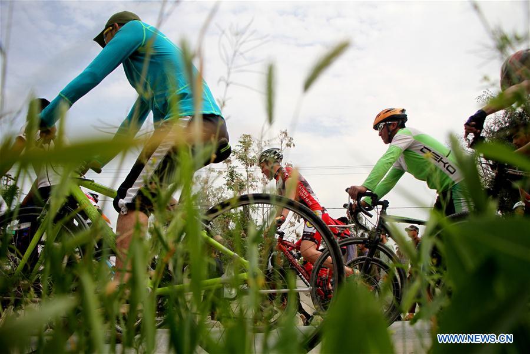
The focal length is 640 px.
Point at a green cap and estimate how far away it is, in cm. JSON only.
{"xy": [115, 20], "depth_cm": 331.0}
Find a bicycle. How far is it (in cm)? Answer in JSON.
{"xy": [376, 258], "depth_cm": 504.6}
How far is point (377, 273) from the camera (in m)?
5.176
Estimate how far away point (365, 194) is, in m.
5.165
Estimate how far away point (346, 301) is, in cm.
126.9
